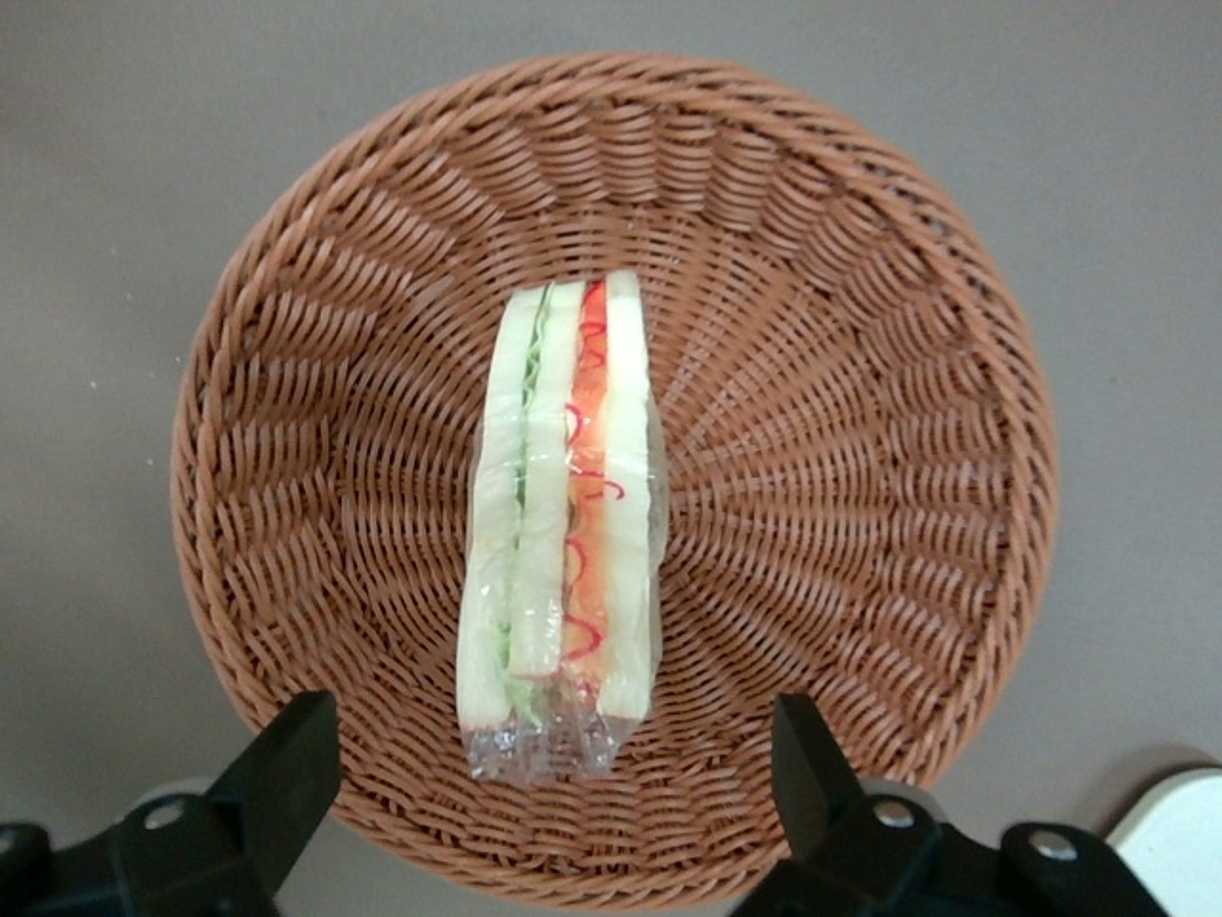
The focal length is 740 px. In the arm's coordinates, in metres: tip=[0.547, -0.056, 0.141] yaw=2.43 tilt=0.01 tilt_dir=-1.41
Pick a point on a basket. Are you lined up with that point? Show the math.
Basket: pixel (850, 383)
Spot straight below the gripper: (565, 677)
Error right in the image ≈ 0.100 m
Error up in the image ≈ 0.064 m
Image right, in the arm's axes = (cos(yaw), sin(yaw)) = (cos(2.43), sin(2.43)) = (-0.757, 0.653)
Image up, in the arm's axes = (-sin(yaw), cos(yaw)) = (-0.653, -0.757)
Move = error right × image right + error up × image up = 0.100 × (-0.757, 0.653) + 0.064 × (-0.653, -0.757) = (-0.117, 0.017) m
Goal = tip + move = (0.547, -0.056) + (-0.117, 0.017) = (0.430, -0.039) m
Distance to move = √((-0.117)² + 0.017²) = 0.118 m
Lined up (within 0.02 m)? 0.118 ≥ 0.02, so no
